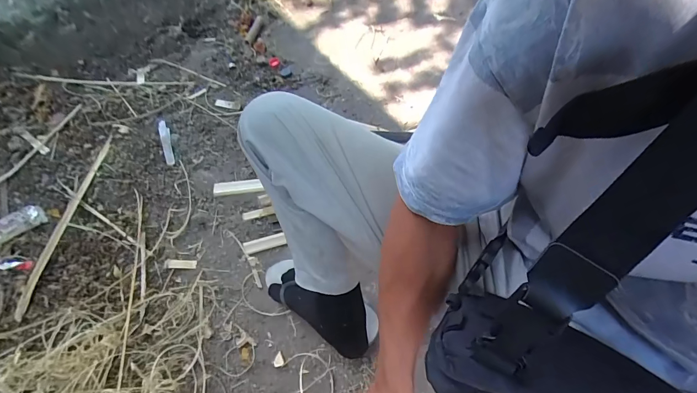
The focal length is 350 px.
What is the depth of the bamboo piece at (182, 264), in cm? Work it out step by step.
Opposite edges: (164, 263), (197, 264)
Physical size ≈ 7.3 cm
Size in the image = sqrt((197 - 164)^2 + (264 - 263)^2) = 33 px
Distance = focal length * physical size / size in the image = 350 * 7.3 / 33 = 77.4 cm
